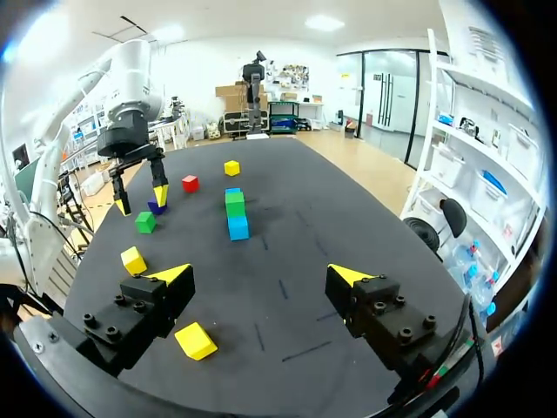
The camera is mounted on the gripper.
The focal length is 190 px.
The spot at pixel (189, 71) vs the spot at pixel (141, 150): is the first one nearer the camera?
no
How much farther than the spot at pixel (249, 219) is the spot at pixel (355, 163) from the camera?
230.0 centimeters
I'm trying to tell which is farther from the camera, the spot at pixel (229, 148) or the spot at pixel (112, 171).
the spot at pixel (229, 148)
